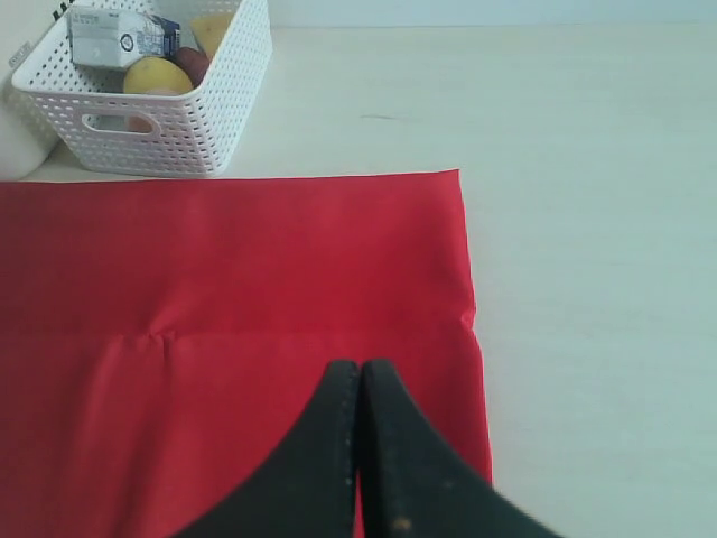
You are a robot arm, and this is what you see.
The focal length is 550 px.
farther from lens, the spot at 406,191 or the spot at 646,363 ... The spot at 406,191.
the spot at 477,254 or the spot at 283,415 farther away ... The spot at 477,254.
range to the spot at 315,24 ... 57.8 cm.
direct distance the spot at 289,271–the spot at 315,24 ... 31.7 cm.
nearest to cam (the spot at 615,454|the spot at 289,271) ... The spot at 615,454.
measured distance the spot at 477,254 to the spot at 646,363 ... 12.4 cm.
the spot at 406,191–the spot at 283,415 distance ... 18.2 cm.
